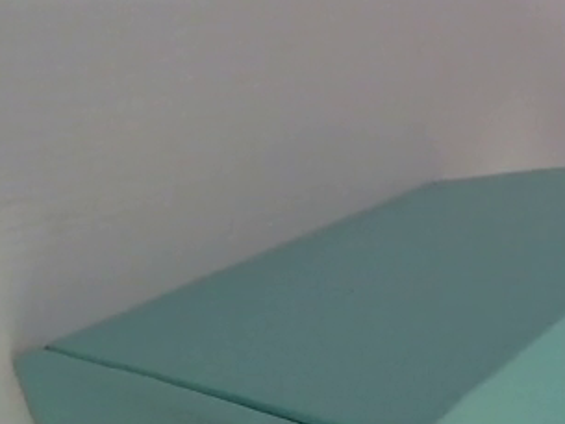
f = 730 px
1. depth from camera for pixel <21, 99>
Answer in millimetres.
I'd say 161 mm.
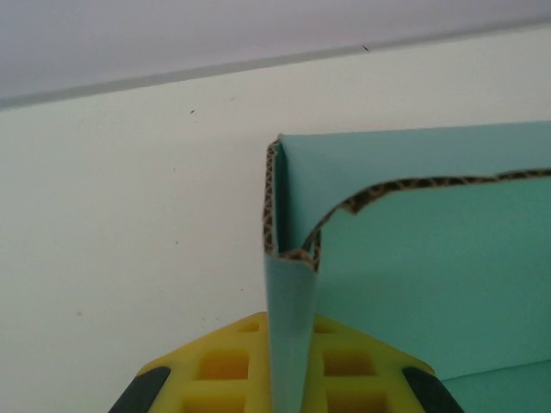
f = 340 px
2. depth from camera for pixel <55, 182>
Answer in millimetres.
I'd say 305 mm.
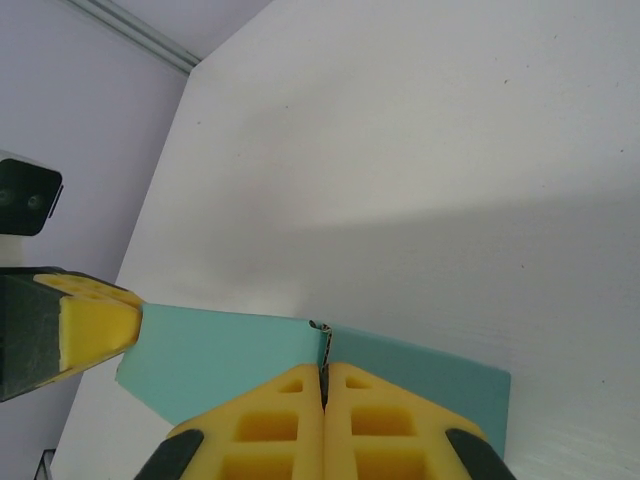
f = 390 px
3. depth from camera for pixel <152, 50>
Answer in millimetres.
I'd say 698 mm.
